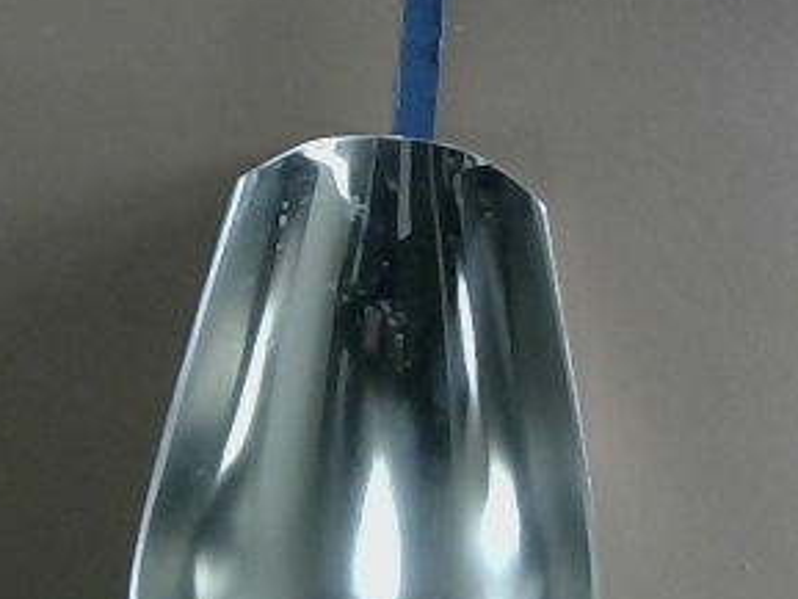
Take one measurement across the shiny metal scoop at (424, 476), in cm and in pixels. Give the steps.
Physical size ≈ 9.6 cm
Edges: (153, 476), (586, 476)
Size in pixels = 586 - 153 = 433 px
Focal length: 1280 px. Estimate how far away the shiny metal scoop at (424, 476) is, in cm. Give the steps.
Depth = focal length * physical size / size in pixels = 1280 * 9.6 / 433 = 28.4 cm
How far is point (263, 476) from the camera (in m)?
0.282
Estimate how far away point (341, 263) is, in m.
0.294
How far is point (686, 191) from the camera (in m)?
0.313
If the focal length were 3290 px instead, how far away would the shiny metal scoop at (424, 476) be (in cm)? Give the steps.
Depth = focal length * physical size / size in pixels = 3290 * 9.6 / 433 = 72.9 cm
